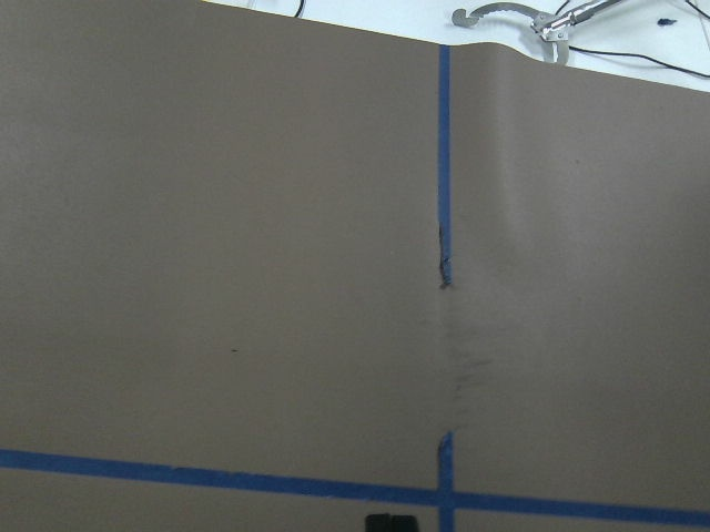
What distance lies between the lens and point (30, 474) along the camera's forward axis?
289 mm

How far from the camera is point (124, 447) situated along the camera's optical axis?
0.989 feet

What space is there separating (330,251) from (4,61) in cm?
29.6

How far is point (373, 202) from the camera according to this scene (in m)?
0.395

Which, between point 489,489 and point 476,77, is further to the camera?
point 476,77

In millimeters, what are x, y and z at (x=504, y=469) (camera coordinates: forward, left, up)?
(327, -94, -127)

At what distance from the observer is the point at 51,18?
42.3 cm

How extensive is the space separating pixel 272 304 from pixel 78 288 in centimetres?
12.5

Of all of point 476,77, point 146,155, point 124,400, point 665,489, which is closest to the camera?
point 124,400

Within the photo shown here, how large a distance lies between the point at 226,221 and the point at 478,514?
0.837ft

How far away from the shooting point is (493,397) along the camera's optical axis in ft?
1.134

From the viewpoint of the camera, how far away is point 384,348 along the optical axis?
34.8 cm

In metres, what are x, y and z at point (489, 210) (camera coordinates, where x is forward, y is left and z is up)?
(0.408, -0.106, 0.047)

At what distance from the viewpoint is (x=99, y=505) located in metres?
0.287

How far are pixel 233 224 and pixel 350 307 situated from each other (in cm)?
10.3

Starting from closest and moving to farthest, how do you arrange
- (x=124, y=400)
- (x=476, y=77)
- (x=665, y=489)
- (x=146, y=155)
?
(x=124, y=400) < (x=665, y=489) < (x=146, y=155) < (x=476, y=77)

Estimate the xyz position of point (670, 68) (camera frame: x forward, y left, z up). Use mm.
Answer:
(671, -412, 263)

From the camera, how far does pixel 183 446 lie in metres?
0.306

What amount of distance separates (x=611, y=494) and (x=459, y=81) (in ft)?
1.133

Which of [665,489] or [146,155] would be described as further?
[146,155]

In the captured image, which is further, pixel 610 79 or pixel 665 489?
pixel 610 79

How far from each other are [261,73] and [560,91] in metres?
0.270

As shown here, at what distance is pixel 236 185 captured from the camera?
1.259ft
